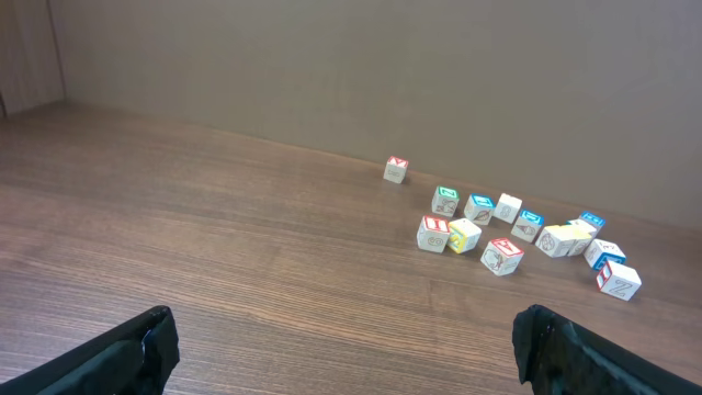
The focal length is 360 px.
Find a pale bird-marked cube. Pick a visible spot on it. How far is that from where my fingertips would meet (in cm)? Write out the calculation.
Where the fingertips would meet: pixel (349, 324), depth ~ 9.5 cm
Pale bird-marked cube: pixel (618, 275), depth ~ 40.9 cm
Forward = object depth - fingertip depth = 40.9 - 9.5 = 31.4 cm
Right of the fingertips ~ 30.9 cm
Down from the fingertips ~ 5.6 cm
Distance = sqrt(forward**2 + right**2 + down**2) = sqrt(31.4**2 + 30.9**2 + 5.6**2) = 44.4 cm
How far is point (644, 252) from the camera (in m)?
0.53
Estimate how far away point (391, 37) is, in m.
0.54
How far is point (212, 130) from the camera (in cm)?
62.7
